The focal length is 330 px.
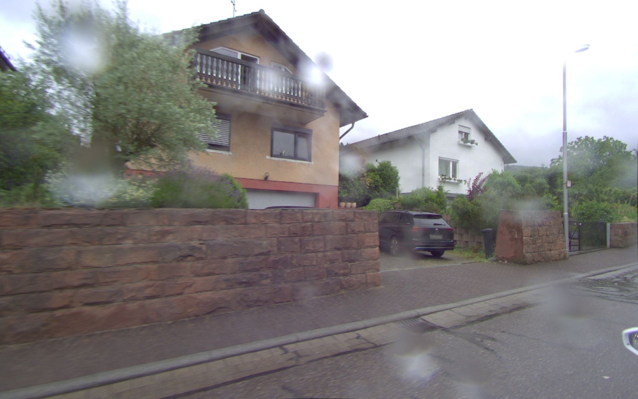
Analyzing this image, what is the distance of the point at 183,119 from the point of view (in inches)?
206

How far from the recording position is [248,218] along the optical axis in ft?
16.8

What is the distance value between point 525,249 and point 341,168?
9.01m

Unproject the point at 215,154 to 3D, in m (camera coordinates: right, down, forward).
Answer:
(-4.01, -1.72, 12.41)

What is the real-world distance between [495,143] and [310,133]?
56.0 ft

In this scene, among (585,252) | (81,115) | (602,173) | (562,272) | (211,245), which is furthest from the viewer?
(602,173)

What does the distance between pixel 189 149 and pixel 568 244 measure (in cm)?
1322

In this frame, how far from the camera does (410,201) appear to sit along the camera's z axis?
579 inches

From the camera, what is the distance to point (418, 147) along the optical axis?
71.1 ft

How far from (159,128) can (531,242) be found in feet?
32.2

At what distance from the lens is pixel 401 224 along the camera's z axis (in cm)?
994

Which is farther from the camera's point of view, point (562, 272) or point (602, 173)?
point (602, 173)

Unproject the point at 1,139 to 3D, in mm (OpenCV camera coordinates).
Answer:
(-5945, -1123, 6082)

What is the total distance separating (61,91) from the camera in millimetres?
4907

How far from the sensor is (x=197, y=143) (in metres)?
6.31

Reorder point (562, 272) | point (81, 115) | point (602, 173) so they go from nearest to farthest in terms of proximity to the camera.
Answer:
point (81, 115) < point (562, 272) < point (602, 173)

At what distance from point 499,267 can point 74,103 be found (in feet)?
29.8

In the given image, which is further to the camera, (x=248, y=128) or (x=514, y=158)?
(x=514, y=158)

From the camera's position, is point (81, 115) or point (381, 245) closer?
point (81, 115)

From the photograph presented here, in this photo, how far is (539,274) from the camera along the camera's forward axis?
732 cm

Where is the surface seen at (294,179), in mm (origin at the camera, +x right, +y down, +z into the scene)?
(-1176, -954, 14187)

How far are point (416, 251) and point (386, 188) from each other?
6071mm

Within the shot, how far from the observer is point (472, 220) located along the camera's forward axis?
11.7 metres
